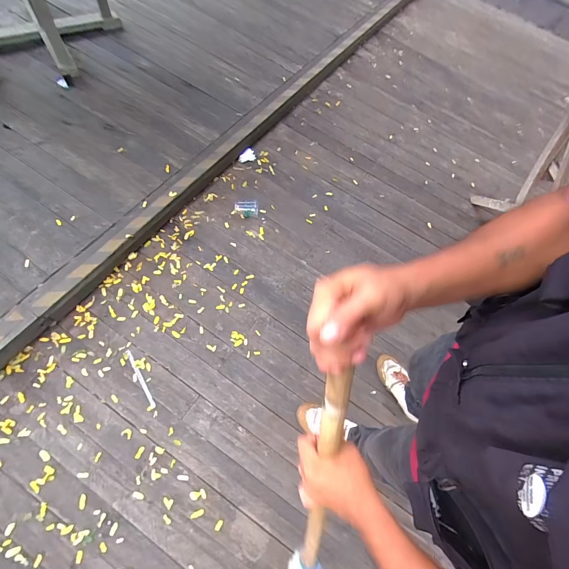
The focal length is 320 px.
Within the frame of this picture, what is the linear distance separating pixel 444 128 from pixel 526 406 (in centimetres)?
210.9

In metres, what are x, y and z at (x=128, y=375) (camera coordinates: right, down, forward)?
(-0.572, 0.335, 1.161)

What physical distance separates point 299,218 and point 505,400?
4.340 ft

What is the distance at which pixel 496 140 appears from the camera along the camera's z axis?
6.633 feet

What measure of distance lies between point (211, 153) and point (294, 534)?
1543mm

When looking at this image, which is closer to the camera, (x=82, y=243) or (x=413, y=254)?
(x=82, y=243)

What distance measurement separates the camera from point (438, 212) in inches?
66.73

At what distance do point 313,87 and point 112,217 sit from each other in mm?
1412

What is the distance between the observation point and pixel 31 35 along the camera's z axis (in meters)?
1.74

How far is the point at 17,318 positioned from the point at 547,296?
1415mm

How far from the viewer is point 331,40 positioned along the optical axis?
2.02 meters

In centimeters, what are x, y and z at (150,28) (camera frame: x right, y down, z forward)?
(-80.2, -153.0, 188.6)

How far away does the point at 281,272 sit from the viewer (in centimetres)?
138.8

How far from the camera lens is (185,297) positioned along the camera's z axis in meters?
1.31

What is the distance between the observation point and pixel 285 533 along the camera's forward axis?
1001 millimetres

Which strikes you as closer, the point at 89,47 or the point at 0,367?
the point at 0,367

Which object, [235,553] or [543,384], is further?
[235,553]

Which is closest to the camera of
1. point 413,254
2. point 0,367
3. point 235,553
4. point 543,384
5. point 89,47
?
point 543,384

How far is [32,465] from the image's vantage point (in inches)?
40.16

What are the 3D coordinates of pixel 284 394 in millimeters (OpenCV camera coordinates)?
(1, 415, 1196)

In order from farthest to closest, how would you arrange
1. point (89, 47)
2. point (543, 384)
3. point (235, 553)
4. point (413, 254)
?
1. point (89, 47)
2. point (413, 254)
3. point (235, 553)
4. point (543, 384)

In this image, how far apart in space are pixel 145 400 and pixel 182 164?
1.02 m

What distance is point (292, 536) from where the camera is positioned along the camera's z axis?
99.9 centimetres
